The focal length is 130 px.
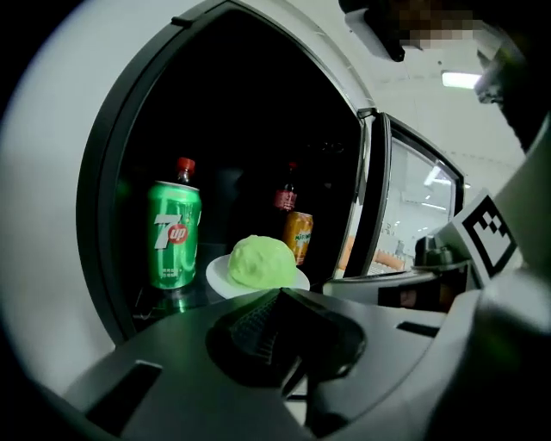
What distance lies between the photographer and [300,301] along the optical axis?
7.6 cm

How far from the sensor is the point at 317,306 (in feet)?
0.219

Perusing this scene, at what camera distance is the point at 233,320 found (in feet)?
0.172

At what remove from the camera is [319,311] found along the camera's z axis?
0.060 metres

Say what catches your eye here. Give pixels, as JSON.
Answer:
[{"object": "cabbage", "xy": [260, 261]}]

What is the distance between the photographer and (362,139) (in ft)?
0.785

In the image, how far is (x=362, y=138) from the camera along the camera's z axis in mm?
238

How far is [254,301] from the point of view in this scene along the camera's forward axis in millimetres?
75

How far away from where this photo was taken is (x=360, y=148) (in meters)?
0.242
